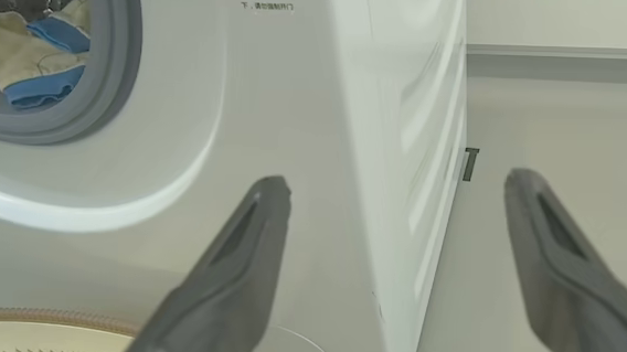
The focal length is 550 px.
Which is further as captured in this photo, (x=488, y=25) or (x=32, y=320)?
(x=488, y=25)

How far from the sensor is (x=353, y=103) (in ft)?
1.02

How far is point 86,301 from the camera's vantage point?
22.48 inches

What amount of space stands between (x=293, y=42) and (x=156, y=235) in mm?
228

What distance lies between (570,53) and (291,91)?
2.341 ft

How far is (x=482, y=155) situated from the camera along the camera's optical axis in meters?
0.79

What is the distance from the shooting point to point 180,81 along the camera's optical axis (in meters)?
0.36

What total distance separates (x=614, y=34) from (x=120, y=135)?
0.75 meters

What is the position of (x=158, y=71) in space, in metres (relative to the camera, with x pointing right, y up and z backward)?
(-0.099, 0.069, -0.365)

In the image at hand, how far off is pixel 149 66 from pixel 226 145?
0.07 meters

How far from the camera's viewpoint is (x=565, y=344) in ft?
0.25

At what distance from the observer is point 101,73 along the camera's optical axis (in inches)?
15.02

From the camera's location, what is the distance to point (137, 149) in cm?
42.5

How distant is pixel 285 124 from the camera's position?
327mm

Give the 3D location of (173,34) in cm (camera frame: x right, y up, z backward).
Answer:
(-8.4, 8.7, -34.0)

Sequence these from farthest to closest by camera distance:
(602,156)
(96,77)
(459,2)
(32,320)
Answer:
(602,156), (459,2), (32,320), (96,77)

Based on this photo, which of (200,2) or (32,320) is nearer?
(200,2)

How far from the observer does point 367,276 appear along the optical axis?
1.300 feet

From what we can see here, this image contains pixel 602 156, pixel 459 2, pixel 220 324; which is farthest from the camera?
pixel 602 156

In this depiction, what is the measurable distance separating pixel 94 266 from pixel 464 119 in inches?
19.14

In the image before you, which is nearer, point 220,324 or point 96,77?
point 220,324

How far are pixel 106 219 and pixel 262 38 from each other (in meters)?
0.25

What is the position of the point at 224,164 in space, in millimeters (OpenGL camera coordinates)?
(-57, 8, -369)
